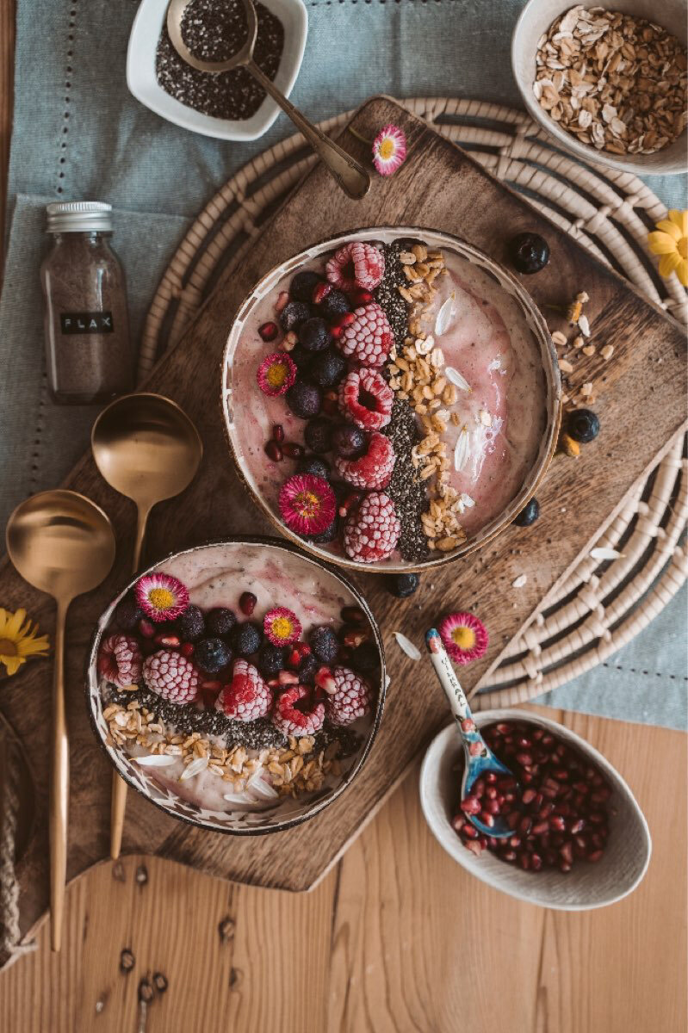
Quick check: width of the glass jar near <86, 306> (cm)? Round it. ~4 centimetres.
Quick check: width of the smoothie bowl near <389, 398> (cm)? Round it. ~14 centimetres.
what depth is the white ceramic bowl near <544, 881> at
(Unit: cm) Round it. ~48 centimetres.
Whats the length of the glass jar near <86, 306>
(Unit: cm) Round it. ~9 centimetres.
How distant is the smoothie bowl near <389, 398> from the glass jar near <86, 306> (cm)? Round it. ~15 centimetres.
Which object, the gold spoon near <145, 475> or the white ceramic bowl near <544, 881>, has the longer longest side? The gold spoon.
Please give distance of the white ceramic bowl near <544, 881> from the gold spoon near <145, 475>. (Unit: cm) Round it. ~25 centimetres.
